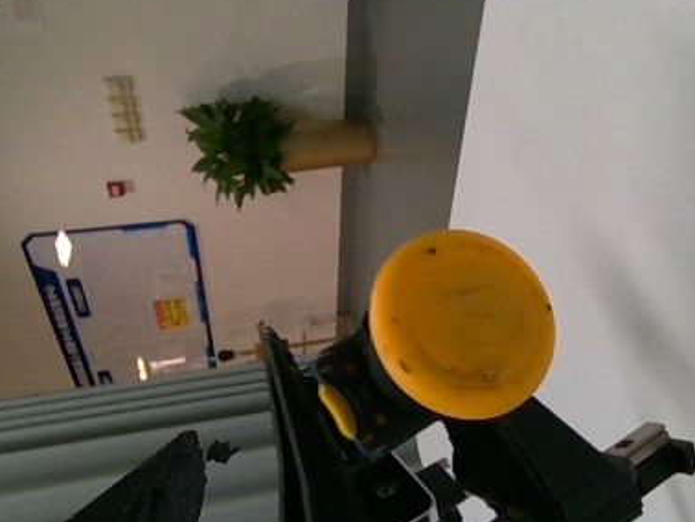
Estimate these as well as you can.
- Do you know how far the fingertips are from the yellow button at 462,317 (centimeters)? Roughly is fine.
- 4 cm.
